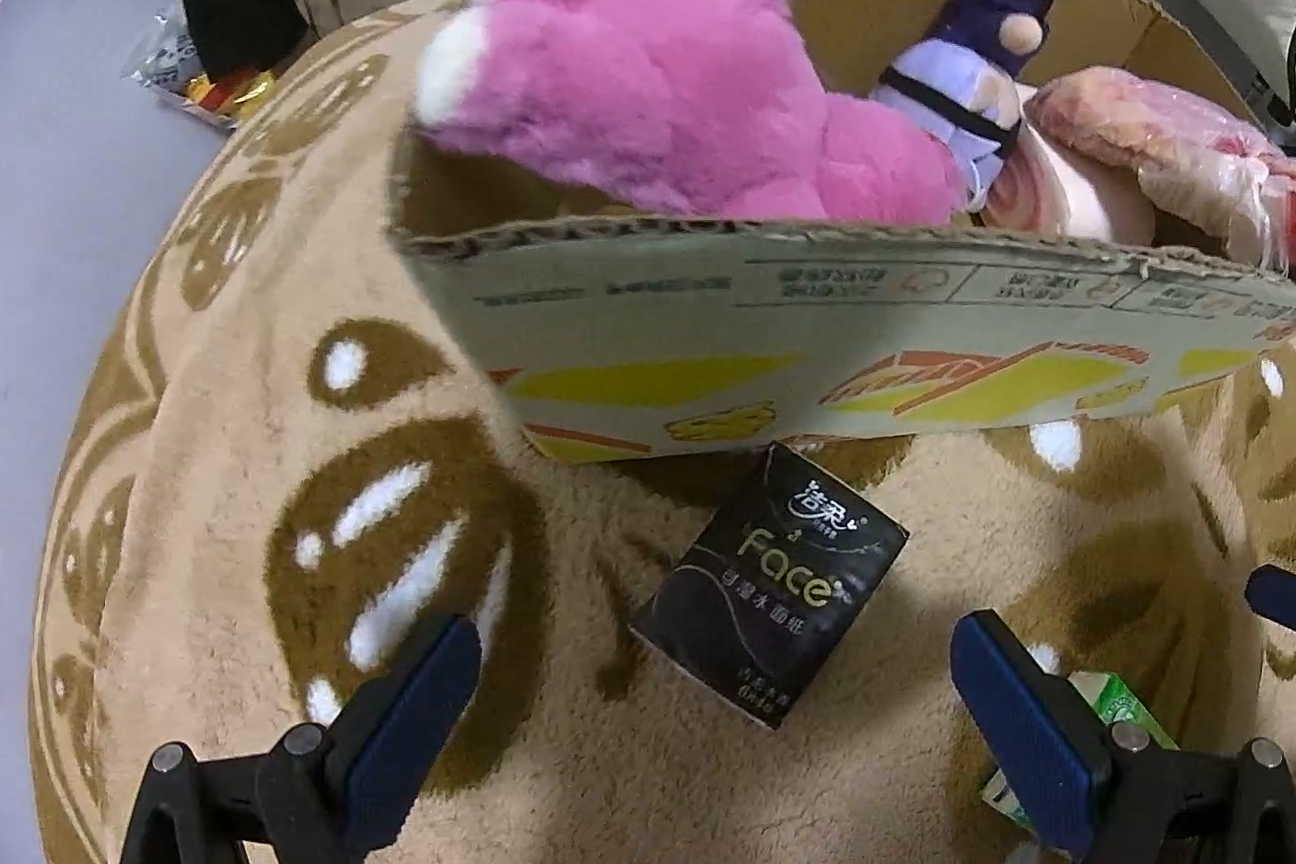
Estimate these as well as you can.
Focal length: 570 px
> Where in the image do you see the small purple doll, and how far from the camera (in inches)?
[983, 65], 5.1 in
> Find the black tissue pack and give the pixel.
[771, 586]
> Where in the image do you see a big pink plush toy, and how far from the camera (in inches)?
[651, 84], 2.8 in
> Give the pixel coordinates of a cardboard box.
[817, 332]
